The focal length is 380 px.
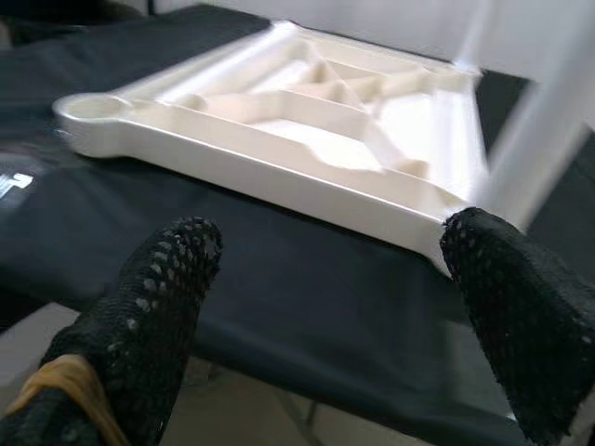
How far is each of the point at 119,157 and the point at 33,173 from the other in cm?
5.7

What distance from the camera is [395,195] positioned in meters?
0.253

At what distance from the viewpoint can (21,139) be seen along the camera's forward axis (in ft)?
0.950

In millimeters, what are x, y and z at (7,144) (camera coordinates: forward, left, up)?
(283, 220, 55)

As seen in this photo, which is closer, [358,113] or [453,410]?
[453,410]

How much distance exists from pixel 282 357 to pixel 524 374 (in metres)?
0.142

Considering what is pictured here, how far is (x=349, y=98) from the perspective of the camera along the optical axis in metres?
0.381

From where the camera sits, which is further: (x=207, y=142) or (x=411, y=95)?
(x=411, y=95)

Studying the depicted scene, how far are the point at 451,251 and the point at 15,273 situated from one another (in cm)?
22.1

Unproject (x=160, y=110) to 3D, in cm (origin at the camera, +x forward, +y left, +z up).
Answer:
(29.5, 10.9, 8.4)

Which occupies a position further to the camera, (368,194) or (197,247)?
(368,194)

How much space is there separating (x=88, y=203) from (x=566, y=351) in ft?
0.876

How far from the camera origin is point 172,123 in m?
0.293

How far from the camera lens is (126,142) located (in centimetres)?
27.3

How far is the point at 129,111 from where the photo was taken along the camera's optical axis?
295 mm

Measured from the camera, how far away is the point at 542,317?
0.212 ft

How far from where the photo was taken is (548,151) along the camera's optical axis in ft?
0.589

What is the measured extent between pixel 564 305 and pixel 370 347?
15.6 centimetres

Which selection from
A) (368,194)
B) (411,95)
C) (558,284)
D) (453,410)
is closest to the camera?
(558,284)

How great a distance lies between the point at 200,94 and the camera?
34.9cm

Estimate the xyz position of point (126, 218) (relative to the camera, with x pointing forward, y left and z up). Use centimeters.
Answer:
(24.7, 11.4, -0.1)

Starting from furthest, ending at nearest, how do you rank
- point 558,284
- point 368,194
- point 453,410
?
point 368,194 > point 453,410 > point 558,284
